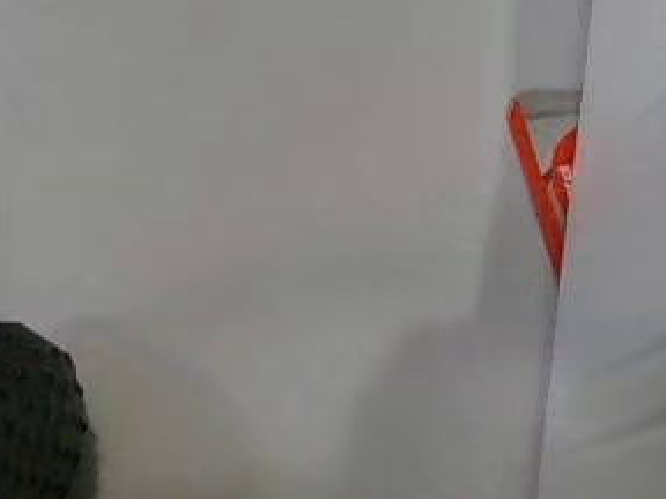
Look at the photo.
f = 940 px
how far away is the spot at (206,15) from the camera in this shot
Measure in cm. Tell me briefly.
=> About 13 centimetres.
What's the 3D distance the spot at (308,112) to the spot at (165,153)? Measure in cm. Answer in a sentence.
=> I'd say 2 centimetres.
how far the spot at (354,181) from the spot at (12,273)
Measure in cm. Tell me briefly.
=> ~5 centimetres
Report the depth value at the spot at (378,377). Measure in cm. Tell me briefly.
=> 12 centimetres.
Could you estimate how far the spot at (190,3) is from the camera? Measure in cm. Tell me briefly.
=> 13 centimetres.
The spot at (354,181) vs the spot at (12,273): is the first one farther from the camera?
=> yep
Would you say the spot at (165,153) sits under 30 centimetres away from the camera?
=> yep
